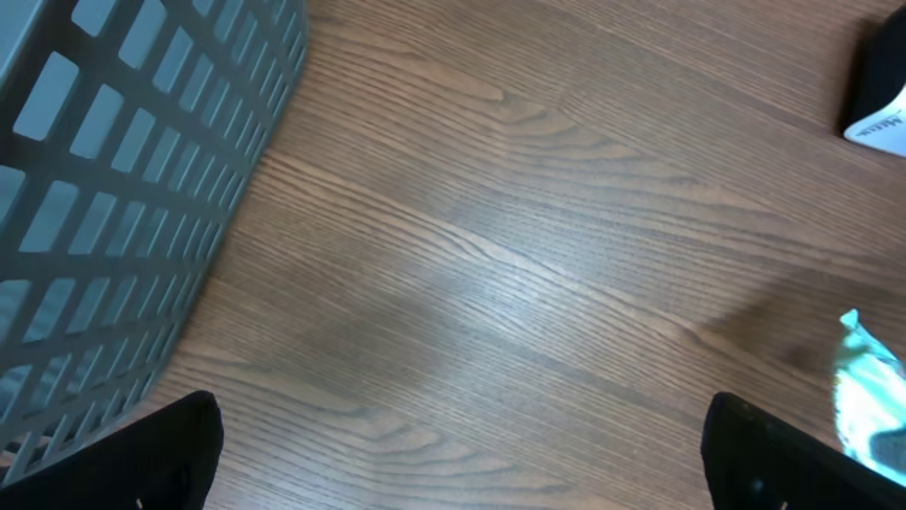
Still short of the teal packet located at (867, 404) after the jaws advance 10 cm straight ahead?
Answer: Yep
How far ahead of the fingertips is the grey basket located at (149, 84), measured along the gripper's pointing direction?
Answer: It's 12.2 cm.
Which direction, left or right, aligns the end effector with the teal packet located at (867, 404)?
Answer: Easy: right.
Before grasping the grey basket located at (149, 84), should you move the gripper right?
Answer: Nope
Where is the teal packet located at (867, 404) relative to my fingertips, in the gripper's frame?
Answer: The gripper should go 33.9 cm right, 20.2 cm down and 21.3 cm forward.
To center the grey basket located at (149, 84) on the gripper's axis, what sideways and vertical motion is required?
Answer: Move 12.2 cm left and 5.4 cm up.
